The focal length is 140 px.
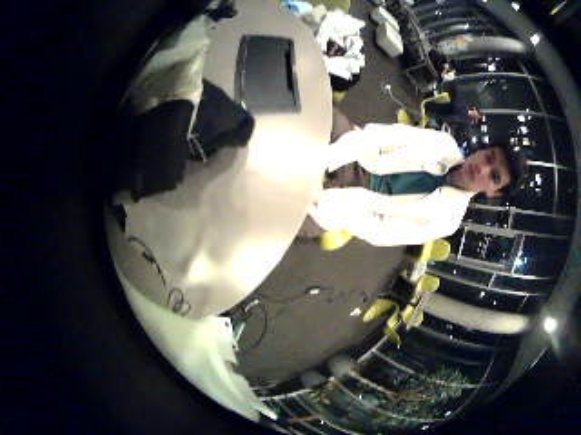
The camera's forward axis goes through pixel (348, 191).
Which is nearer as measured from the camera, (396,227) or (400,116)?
(396,227)

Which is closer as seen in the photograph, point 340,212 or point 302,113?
point 302,113

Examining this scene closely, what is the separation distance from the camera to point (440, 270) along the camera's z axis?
2701 millimetres

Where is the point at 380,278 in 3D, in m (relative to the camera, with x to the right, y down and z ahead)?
(0.514, 1.405, 1.945)

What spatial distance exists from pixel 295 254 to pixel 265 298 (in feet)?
1.607

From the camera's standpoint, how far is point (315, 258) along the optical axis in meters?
1.162

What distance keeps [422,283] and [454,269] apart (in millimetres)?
1388

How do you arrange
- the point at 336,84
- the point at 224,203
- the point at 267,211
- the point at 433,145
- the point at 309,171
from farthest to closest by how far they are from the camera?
the point at 336,84 > the point at 433,145 > the point at 309,171 > the point at 267,211 > the point at 224,203

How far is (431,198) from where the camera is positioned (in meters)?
0.455

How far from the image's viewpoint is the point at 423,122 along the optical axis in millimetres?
1534

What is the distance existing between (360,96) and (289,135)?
4.951 feet

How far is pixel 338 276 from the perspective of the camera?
1.360m

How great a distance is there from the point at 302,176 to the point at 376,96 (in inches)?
72.68

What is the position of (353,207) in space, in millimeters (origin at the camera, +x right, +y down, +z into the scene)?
(17, 60, 512)

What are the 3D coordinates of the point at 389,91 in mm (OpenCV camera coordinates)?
(616, -1514, 1717)

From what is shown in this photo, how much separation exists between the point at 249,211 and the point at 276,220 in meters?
0.055

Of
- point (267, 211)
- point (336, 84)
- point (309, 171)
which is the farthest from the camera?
point (336, 84)

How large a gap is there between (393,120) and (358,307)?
286.2 centimetres

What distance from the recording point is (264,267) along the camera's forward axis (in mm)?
225

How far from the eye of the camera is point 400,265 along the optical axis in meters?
2.384

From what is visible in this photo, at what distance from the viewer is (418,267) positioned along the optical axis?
111.03 inches

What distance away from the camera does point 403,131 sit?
0.522 m
